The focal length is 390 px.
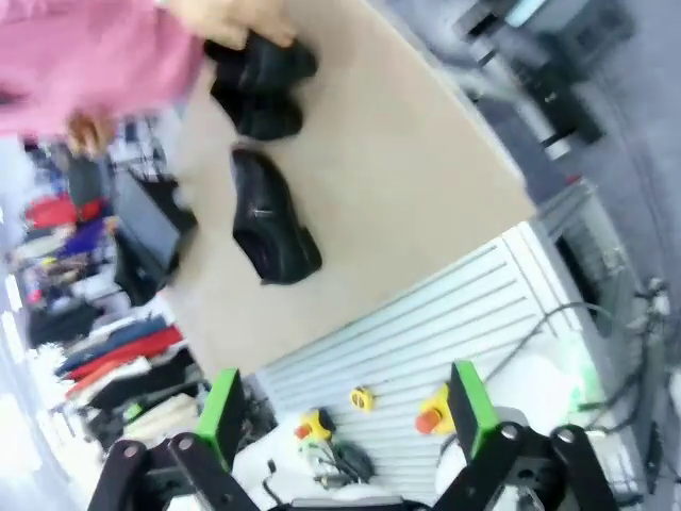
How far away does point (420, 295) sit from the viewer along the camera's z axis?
0.681 metres

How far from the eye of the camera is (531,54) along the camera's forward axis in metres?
0.923

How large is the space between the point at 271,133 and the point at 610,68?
101.1 cm

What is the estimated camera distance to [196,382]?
6.762 feet

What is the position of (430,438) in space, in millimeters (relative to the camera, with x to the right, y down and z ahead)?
(203, 387, 784)

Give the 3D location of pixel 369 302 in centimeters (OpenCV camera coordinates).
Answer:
(4.7, 5.9, 58.3)

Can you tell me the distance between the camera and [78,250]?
408.8 cm

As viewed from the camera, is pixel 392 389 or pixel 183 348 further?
pixel 183 348

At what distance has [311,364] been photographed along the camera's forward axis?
40.04 inches

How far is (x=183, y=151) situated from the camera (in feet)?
2.812

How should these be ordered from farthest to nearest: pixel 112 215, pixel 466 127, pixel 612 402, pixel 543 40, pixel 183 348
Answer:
pixel 112 215, pixel 183 348, pixel 543 40, pixel 612 402, pixel 466 127

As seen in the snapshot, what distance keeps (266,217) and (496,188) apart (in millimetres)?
342

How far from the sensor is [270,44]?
0.426 metres

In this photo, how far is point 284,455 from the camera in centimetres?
105.3

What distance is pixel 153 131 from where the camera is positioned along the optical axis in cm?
310.6

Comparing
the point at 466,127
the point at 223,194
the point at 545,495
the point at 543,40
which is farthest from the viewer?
the point at 543,40

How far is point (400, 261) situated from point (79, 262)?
197.59 inches

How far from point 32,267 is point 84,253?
2.584 feet

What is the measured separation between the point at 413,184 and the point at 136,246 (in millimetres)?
908

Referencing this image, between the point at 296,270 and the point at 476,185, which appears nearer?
the point at 476,185

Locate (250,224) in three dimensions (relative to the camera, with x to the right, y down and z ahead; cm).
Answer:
(-13.5, -6.0, 58.2)

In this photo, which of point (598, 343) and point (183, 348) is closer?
point (598, 343)

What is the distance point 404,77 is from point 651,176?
938 mm
